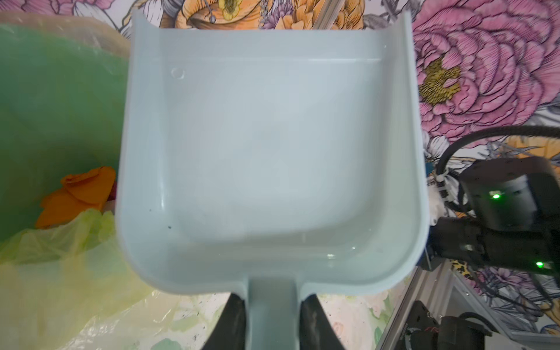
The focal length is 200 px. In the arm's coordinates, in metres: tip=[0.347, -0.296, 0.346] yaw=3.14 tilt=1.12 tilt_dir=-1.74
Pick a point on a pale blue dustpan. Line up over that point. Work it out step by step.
Pale blue dustpan: at (273, 152)
Spot straight below the gripper: (271, 282)
Offset right in the picture ≈ -0.007 m
Offset up in the picture ≈ 0.054 m
Picture right, in the arm's axes = (cos(yaw), sin(yaw)) = (cos(3.14), sin(3.14)) = (-1.000, 0.002)
Picture up, in the arm's axes = (-sin(yaw), cos(yaw)) = (-0.002, -1.000)
Move = offset right · picture right + offset up · picture up = -0.007 · (-1.000, 0.002) + 0.054 · (-0.002, -1.000) = (0.007, -0.054) m
Goal = tip + move = (0.347, -0.296) + (0.007, -0.054) = (0.354, -0.350) m
Distance to move = √(0.007² + (-0.054)²) = 0.054 m
Already lined up (within 0.02 m)? 0.054 ≥ 0.02, so no
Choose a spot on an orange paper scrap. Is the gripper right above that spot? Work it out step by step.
Orange paper scrap: at (79, 194)
Spot straight below the gripper: (271, 282)
Offset right in the picture ≈ -0.224 m
Offset up in the picture ≈ 0.134 m
Picture right, in the arm's axes = (cos(yaw), sin(yaw)) = (cos(3.14), sin(3.14)) = (-1.000, 0.002)
Picture up, in the arm's axes = (-sin(yaw), cos(yaw)) = (-0.002, -1.000)
Move = offset right · picture right + offset up · picture up = -0.224 · (-1.000, 0.002) + 0.134 · (-0.002, -1.000) = (0.224, -0.134) m
Goal = tip + move = (0.347, -0.296) + (0.224, -0.134) = (0.571, -0.430) m
Distance to move = √(0.224² + (-0.134)²) = 0.261 m
Lined up (within 0.02 m)? 0.261 ≥ 0.02, so no
